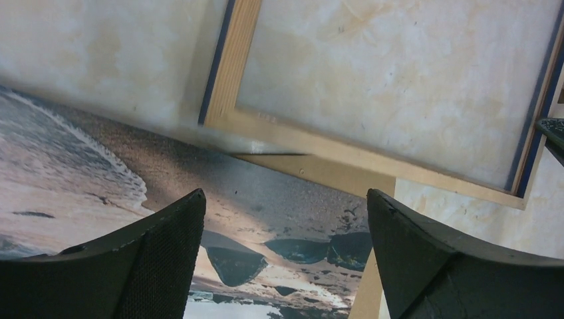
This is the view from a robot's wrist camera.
From the camera, how far is the spot at pixel (270, 132) (inches)? Digits only. 8.3
From the camera, how far is the spot at pixel (209, 163) (inches)? Digits only. 7.7
From the camera, how far is the spot at pixel (24, 299) (inches)? Digits only. 2.0
